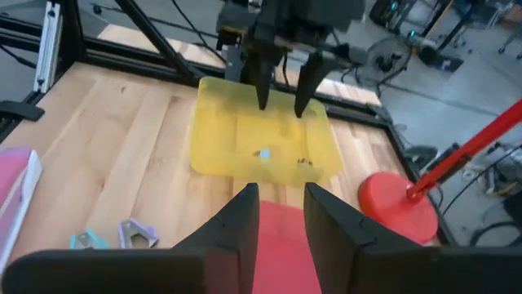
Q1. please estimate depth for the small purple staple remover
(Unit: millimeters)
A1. 329 mm

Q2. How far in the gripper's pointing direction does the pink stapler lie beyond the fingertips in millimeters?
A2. 183 mm

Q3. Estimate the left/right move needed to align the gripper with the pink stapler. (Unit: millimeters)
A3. Left: 290 mm

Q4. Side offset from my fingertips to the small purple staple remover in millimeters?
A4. Left: 171 mm

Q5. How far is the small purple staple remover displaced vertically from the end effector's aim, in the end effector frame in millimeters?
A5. Down: 154 mm

